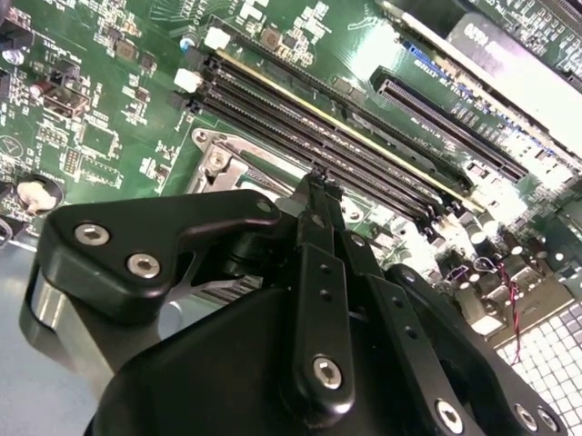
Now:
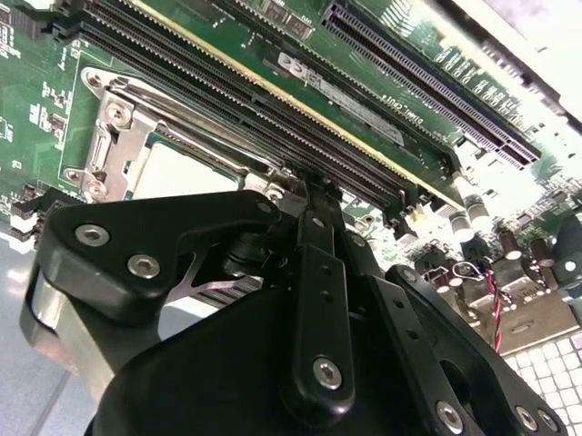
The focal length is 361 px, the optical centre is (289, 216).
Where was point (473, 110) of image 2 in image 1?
[478, 142]
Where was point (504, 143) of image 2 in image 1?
[502, 165]
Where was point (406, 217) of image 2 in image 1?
[436, 225]
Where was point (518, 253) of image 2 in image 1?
[520, 249]
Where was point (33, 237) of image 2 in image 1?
hidden
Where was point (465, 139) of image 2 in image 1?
[473, 164]
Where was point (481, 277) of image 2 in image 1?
[495, 270]
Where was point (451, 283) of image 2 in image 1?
[471, 279]
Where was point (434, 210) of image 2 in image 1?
[457, 217]
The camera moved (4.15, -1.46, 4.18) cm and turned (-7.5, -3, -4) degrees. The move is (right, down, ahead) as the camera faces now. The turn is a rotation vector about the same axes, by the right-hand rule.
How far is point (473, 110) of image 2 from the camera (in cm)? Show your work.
Same point in image 1: (478, 142)
Lens distortion: small
Without the rotation = (478, 142) rotated by (7.5, 3, 4) degrees = (517, 103)
Disparity in x = 517 − 473 = 44 px
Pixels from centre = 517 − 289 = 228 px
Depth = (focal length × move right − pixels from centre × move ahead) / disparity = (361 × 4.15 − 228 × 4.18) / 44 = (1498.15 − 953.04) / 44 = 545.11 / 44 = 12.4 cm
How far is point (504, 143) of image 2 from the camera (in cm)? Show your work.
Same point in image 1: (502, 165)
Lens distortion: small
Without the rotation = (502, 165) rotated by (7.5, 3, 4) degrees = (539, 130)
Disparity in x = 539 − 504 = 35 px
Pixels from centre = 539 − 289 = 250 px
Depth = (focal length × move right − pixels from centre × move ahead) / disparity = (361 × 4.15 − 250 × 4.18) / 35 = (1498.15 − 1045) / 35 = 453.15 / 35 = 12.9 cm
